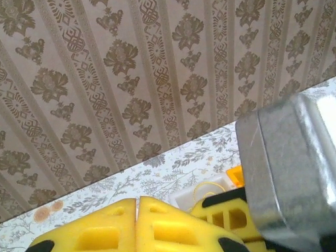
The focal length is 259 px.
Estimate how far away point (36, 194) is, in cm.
61.3
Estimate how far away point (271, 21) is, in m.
0.554
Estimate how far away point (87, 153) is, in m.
0.592
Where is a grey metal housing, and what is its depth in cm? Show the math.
Pixel: (290, 176)
Edge pixels: (288, 98), (288, 247)
Size in pixels = 247 - 98 = 149 px
Physical size ≈ 4.4 cm
Distance from the camera = focal length * physical size / size in pixels = 259 * 4.4 / 149 = 7.6 cm
